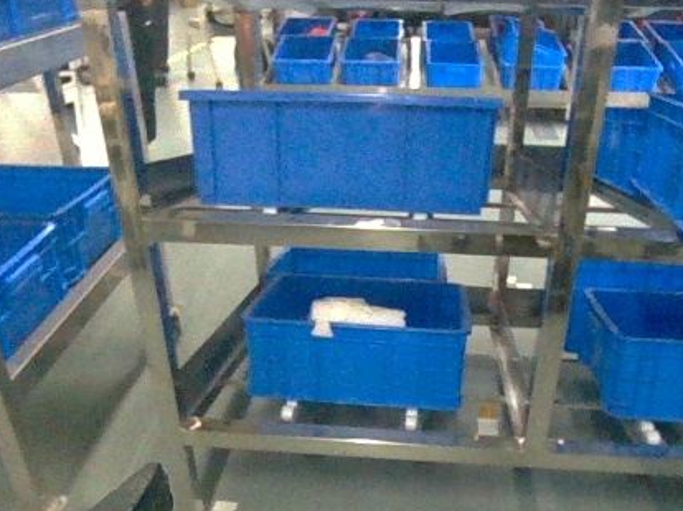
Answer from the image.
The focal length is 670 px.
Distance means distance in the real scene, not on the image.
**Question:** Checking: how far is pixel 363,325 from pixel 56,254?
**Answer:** They're about 0.654 m apart.

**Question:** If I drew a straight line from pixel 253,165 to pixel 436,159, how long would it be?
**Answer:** 0.279 m or so.

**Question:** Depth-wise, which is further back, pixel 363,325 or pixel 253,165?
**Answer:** Pixel 363,325 is farther.

